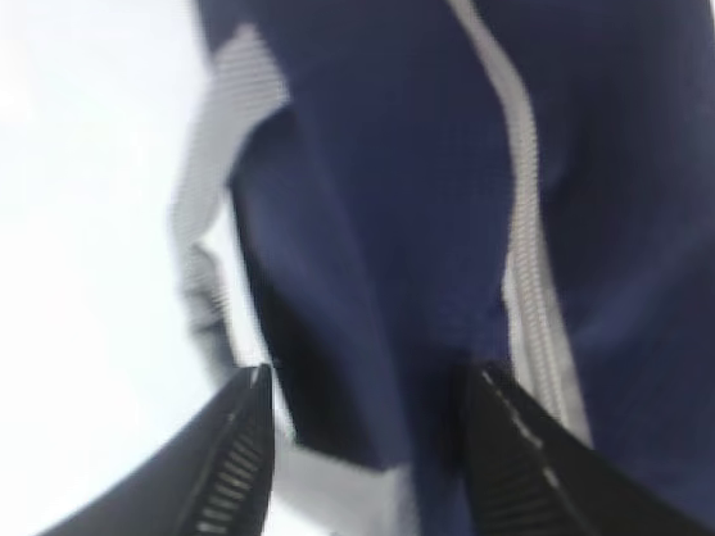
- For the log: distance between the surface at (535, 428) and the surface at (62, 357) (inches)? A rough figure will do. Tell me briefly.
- Roughly 13 in.
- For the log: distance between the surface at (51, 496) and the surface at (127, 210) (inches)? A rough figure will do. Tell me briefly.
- Roughly 7 in.
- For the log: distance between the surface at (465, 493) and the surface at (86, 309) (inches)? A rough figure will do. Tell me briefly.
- Roughly 12 in.
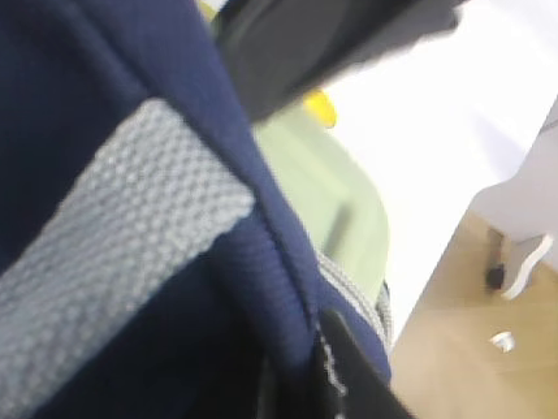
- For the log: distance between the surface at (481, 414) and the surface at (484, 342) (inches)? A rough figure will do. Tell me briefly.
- Roughly 6 in.
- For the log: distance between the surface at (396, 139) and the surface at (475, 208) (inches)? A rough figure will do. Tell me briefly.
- Roughly 46 in.
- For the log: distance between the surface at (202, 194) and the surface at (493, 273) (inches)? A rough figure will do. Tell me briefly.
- Roughly 64 in.
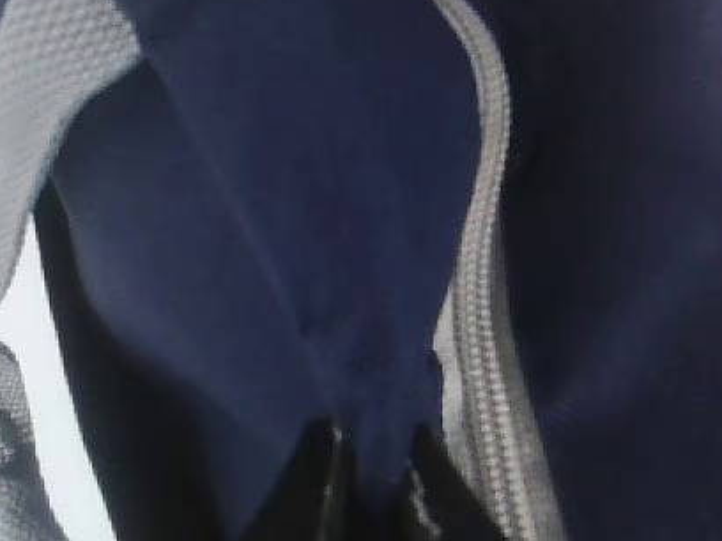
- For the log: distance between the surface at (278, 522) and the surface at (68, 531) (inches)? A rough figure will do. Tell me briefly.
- Roughly 11 in.
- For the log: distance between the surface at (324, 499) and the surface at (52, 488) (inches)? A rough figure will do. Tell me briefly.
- Roughly 11 in.
